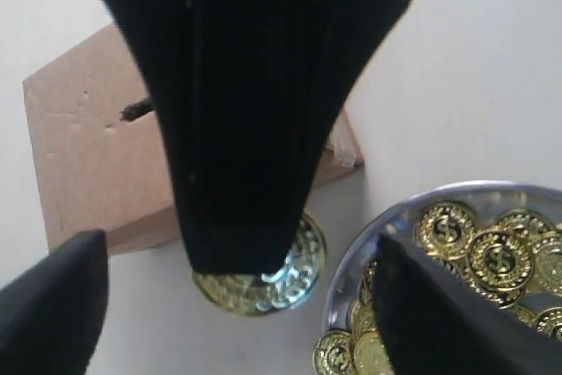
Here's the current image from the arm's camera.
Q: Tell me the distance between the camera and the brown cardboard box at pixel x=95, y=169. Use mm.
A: 310
